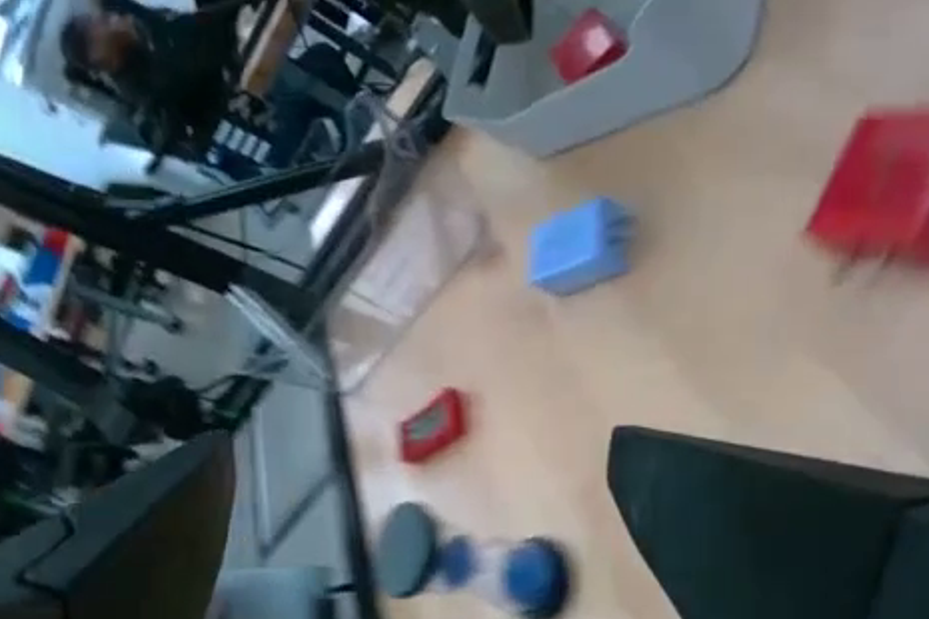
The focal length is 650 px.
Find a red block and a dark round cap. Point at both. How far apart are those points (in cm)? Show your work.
Red block: pixel (924, 154), depth ≈ 24.6 cm
Dark round cap: pixel (408, 534), depth ≈ 32.7 cm
Difference in the image plane ≈ 25.5 cm
Depth difference = 32.7 − 24.6 = 8.1 cm
Distance = √(difference in the image plane² + depth difference²) = √(25.5² + 8.1²) = 26.8 cm
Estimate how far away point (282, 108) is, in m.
2.016
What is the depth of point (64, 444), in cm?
76.6
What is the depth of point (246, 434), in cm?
86.0
